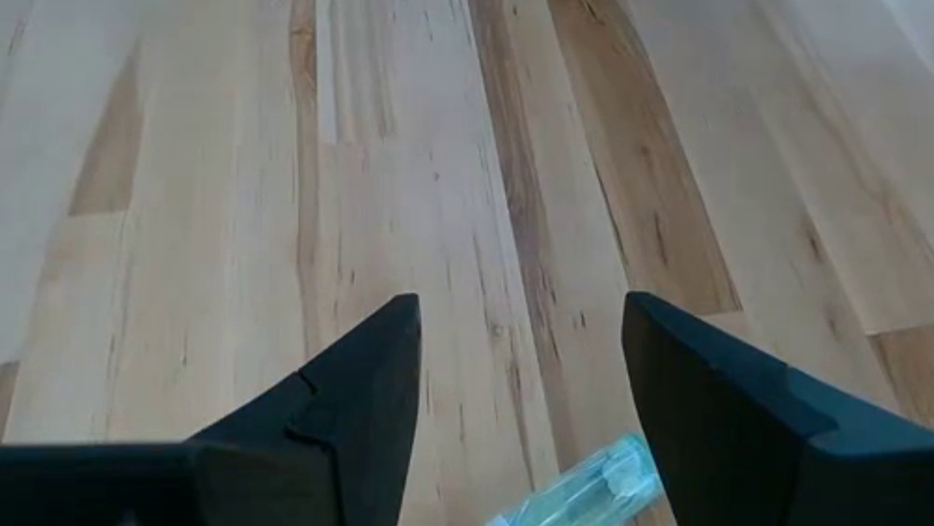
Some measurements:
Q: Give the lateral move that would center the gripper on the pale bluish translucent medicine bottle.
A. right by 0.9 inches
B. left by 0.9 inches
A: A
Q: How far does the arm still need to advance before the fingertips are even with the pale bluish translucent medicine bottle?
A. 2.4 inches
B. 3.4 inches
A: A
